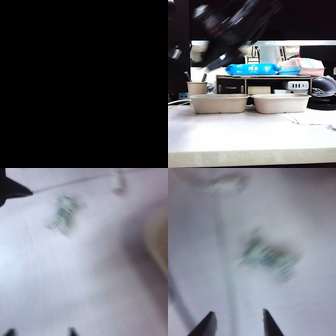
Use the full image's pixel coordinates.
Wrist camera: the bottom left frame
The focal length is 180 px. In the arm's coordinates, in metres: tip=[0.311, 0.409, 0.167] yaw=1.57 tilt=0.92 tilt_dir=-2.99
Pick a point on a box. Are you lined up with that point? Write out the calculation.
Box: at (163, 250)
Where the gripper would land, going straight down: (73, 328)
Gap right in the picture: about 0.110 m
Gap up in the picture: about 0.092 m
Picture right, in the arm's axes = (cos(yaw), sin(yaw)) = (cos(1.57), sin(1.57)) = (0.001, 1.000)
Picture up, in the arm's axes = (-sin(yaw), cos(yaw)) = (-1.000, 0.001)
Move = gap right * picture right + gap up * picture up = 0.110 * (0.001, 1.000) + 0.092 * (-1.000, 0.001) = (-0.092, 0.110) m
Target = tip + move = (0.311, 0.409) + (-0.092, 0.110) = (0.219, 0.519) m
Length of the move = sqrt((-0.092)^2 + 0.110^2) = 0.143 m
Lined up (within 0.02 m)? 0.143 >= 0.02, so no
